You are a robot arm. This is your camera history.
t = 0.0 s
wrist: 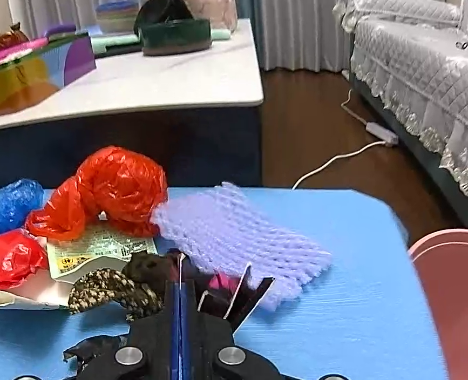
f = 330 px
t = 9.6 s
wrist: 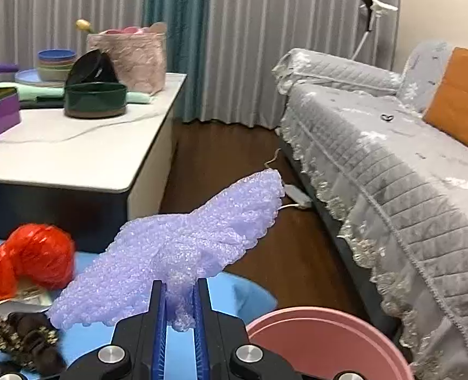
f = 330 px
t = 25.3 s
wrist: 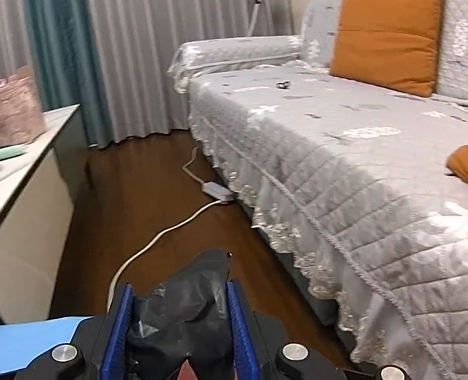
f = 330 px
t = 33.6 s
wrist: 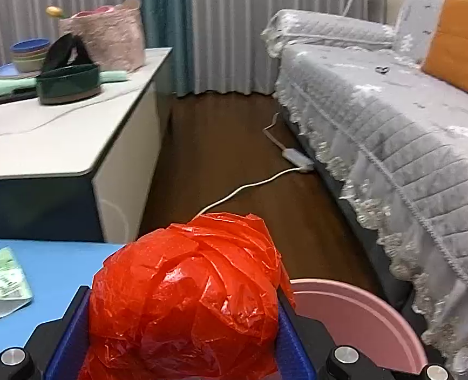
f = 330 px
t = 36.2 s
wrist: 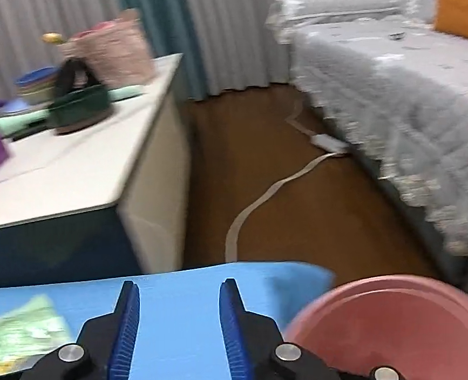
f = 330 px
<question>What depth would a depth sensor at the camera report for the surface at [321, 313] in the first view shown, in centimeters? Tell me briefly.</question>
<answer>The surface at [321, 313] in the first view shown sits about 22.7 centimetres away.</answer>
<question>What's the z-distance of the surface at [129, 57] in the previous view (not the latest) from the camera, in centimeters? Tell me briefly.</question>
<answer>Approximately 80.8 centimetres.</answer>
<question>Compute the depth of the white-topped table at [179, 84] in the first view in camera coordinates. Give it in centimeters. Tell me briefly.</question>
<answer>About 38.5 centimetres.</answer>
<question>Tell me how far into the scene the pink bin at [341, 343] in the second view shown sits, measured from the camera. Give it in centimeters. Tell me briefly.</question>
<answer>The camera is 41.5 centimetres from the pink bin at [341, 343] in the second view shown.</answer>
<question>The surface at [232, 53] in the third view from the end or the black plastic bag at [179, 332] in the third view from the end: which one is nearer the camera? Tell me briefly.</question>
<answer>The black plastic bag at [179, 332] in the third view from the end is nearer.</answer>
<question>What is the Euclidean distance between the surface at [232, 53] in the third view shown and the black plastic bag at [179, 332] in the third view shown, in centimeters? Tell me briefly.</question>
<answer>The distance is about 165.2 centimetres.</answer>
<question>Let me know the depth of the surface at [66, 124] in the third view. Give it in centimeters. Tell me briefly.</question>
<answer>The surface at [66, 124] in the third view sits about 99.5 centimetres away.</answer>
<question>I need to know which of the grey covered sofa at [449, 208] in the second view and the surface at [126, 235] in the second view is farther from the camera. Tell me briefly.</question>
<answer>That's the grey covered sofa at [449, 208] in the second view.</answer>
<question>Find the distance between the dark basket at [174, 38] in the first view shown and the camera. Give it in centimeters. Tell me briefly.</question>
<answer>Close to 56.7 centimetres.</answer>
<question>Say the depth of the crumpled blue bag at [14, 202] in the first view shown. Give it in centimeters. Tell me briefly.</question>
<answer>29.4 centimetres or so.</answer>
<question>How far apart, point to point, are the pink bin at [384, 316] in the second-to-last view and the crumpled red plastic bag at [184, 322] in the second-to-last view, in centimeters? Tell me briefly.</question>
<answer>Roughly 35.1 centimetres in a straight line.</answer>
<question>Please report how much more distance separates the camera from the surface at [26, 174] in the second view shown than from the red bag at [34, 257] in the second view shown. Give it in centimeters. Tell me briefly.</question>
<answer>My estimate is 7.6 centimetres.</answer>
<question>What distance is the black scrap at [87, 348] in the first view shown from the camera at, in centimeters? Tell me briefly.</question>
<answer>Approximately 18.2 centimetres.</answer>
